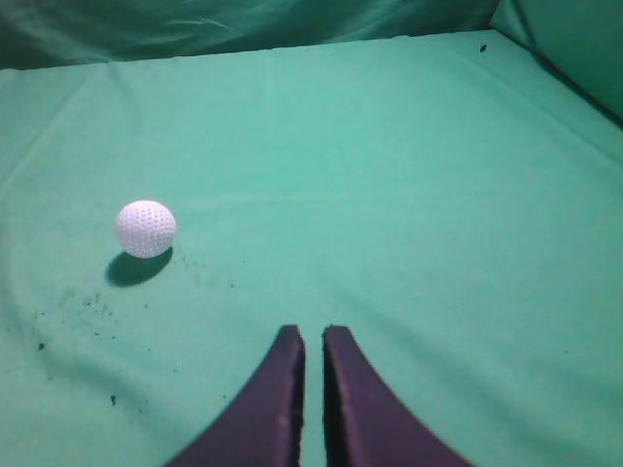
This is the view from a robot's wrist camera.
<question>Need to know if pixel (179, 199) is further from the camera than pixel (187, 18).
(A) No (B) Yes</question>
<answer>A</answer>
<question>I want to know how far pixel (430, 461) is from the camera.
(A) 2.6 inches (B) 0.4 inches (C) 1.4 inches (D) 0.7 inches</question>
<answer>A</answer>
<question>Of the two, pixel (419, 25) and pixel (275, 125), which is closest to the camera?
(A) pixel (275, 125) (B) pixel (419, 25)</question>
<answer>A</answer>
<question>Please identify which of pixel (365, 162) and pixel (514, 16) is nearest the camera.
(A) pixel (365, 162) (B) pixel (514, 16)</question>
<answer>A</answer>
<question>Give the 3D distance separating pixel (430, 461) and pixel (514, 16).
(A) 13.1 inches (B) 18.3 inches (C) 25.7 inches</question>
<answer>C</answer>
